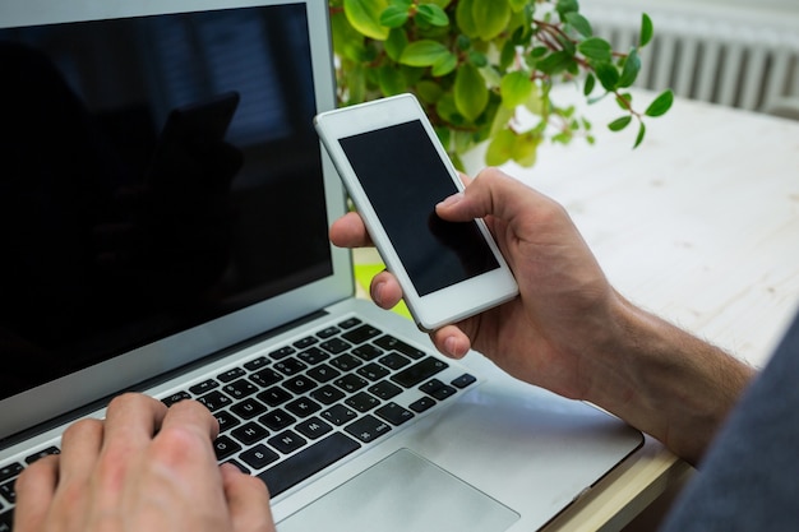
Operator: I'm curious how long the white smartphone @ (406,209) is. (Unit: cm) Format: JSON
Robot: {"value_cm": 13.2}
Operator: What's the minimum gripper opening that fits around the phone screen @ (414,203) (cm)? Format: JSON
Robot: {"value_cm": 4.5}
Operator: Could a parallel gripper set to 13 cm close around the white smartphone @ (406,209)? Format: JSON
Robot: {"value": true}
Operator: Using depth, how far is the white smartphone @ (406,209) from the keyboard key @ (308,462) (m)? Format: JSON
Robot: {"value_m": 0.150}
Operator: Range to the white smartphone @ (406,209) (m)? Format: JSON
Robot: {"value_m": 0.619}
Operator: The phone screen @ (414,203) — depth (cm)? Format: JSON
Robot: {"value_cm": 62.3}
